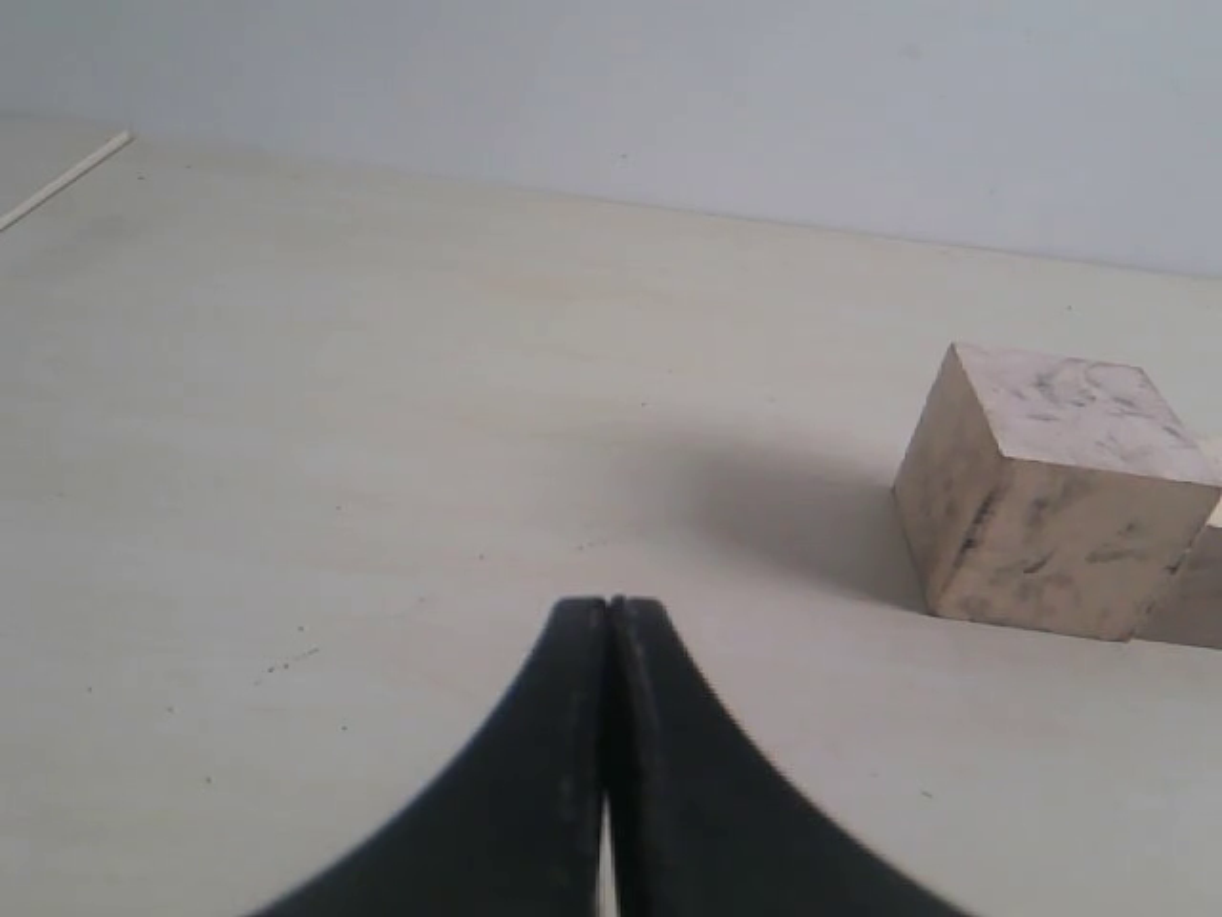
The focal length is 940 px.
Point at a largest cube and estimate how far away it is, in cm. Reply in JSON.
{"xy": [1054, 488], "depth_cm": 31.8}
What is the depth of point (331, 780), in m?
0.286
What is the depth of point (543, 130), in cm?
64.7
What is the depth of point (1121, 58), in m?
0.586
